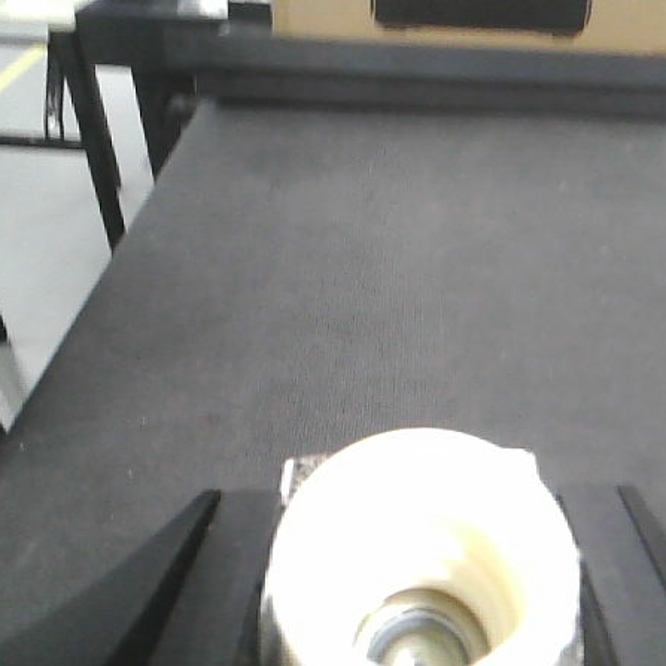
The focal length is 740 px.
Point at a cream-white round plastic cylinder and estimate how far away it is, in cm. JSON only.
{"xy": [450, 513], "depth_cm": 11.1}
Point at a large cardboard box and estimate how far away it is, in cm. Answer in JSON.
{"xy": [577, 26], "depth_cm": 82.6}
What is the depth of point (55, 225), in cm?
206.7
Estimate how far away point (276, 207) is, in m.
0.704
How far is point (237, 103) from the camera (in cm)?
89.9
